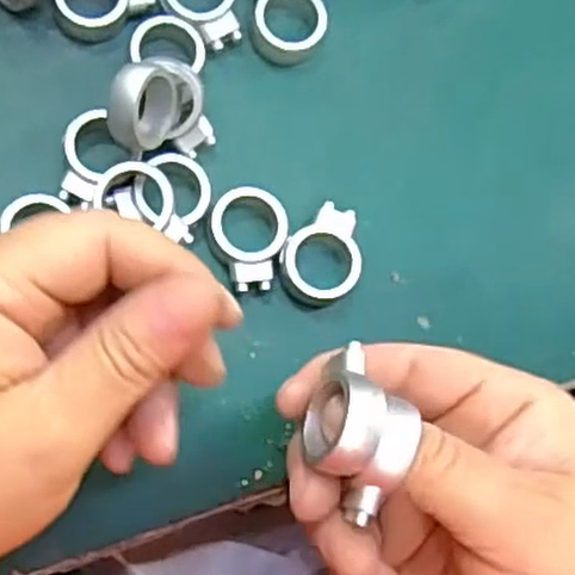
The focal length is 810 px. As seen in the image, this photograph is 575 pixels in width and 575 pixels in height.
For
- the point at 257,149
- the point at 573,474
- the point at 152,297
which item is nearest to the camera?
the point at 152,297

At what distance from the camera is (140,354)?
0.189 metres

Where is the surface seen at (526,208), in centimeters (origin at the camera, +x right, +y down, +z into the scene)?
(8.3, -2.7, 31.6)

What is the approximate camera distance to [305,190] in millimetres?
295

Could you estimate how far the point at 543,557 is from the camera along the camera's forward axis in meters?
0.207

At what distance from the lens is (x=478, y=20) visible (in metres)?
0.328

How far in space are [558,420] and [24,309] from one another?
0.146 m

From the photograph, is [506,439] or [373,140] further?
[373,140]

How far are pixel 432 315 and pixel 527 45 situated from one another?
4.46 inches

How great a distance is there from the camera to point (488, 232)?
310 millimetres

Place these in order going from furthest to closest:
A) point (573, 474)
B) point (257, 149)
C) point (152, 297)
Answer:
point (257, 149) > point (573, 474) > point (152, 297)

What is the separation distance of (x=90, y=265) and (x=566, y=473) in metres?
0.135

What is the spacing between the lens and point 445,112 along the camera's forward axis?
31.6 centimetres

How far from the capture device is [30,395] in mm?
176

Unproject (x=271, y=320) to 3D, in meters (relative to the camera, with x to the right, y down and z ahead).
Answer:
(-0.006, 0.012, 0.280)

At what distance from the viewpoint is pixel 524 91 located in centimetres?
32.8

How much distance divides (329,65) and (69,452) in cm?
18.6

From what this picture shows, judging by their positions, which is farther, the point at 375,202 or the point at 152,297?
the point at 375,202

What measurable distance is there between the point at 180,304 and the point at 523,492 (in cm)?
9.7

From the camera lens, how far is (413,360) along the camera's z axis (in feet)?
0.781

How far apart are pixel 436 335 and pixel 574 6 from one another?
0.144 meters

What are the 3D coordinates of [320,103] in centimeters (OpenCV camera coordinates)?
(1.0, -6.6, 30.5)
